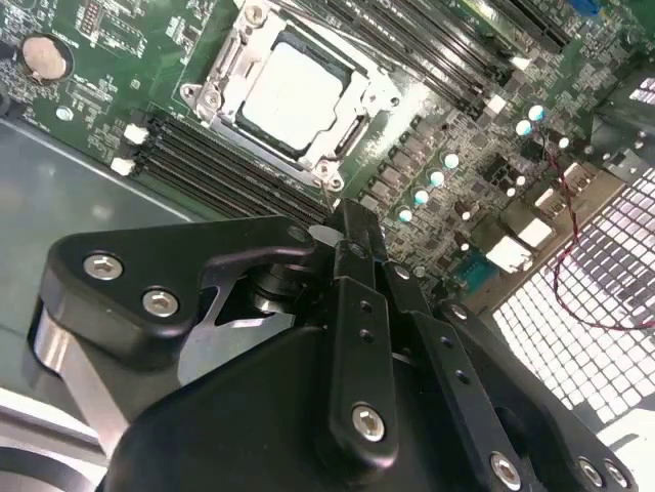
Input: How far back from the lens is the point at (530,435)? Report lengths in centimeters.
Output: Estimated at 8.9 cm.
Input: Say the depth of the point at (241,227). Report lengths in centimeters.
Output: 10.2 cm from the camera.
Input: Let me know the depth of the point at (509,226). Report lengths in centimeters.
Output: 24.1 cm.
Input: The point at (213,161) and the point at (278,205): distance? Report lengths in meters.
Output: It's about 0.046 m.
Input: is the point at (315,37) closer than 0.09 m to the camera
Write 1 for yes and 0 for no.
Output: 0
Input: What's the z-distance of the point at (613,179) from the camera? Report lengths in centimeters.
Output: The point at (613,179) sits about 21.3 cm away.
